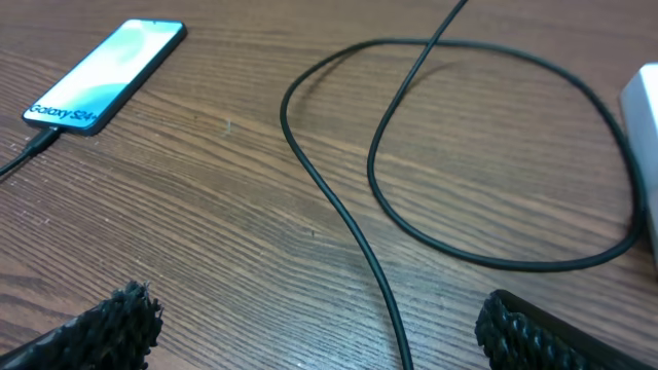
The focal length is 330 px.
[request] Depth reading at the spot at [610, 185]?
1) 20.5 centimeters 2) 35.2 centimeters 3) 60.4 centimeters
[reply] 1
[request] Judge whether the spot at [259, 340] lies more than 30 centimeters away from the camera.
1) No 2) Yes
[reply] 1
[request] Which sits closer to the camera, the spot at [317, 247] or the spot at [363, 75], in this frame?
1) the spot at [317, 247] 2) the spot at [363, 75]
[reply] 1
[request] What's the range from the camera to the spot at [425, 260]?
1) 18.8 centimeters 2) 9.4 centimeters 3) 37.4 centimeters 4) 74.6 centimeters
[reply] 1
